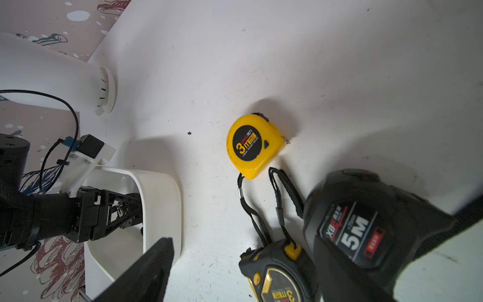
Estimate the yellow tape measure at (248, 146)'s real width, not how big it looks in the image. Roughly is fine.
Something like 57 mm.
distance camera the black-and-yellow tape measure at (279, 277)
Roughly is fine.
Somewhere near 147 mm.
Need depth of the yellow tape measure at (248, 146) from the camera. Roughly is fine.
It's roughly 175 mm from the lens.
